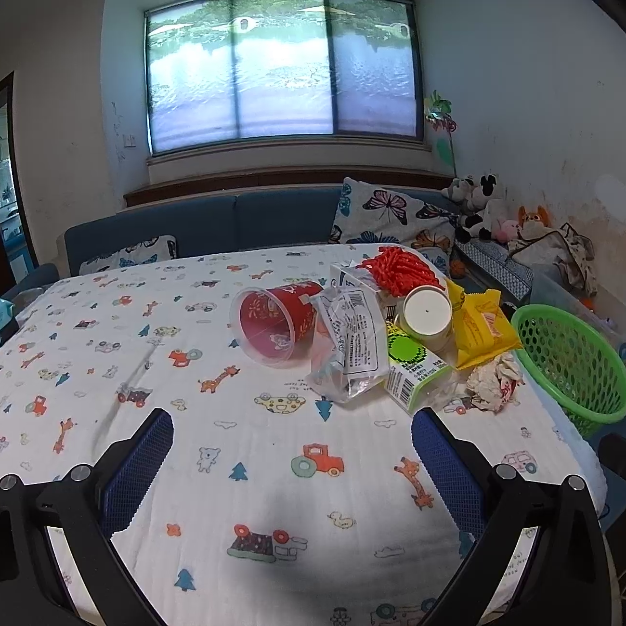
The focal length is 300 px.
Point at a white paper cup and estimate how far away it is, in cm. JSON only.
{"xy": [428, 312], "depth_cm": 27.8}
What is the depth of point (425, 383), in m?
0.241
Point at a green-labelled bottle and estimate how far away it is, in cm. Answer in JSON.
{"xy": [411, 368], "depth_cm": 26.0}
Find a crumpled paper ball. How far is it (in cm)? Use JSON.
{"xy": [495, 380], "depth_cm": 24.5}
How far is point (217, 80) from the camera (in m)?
1.522
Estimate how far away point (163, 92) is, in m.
1.528
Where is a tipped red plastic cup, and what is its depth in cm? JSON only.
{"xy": [273, 319], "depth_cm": 33.5}
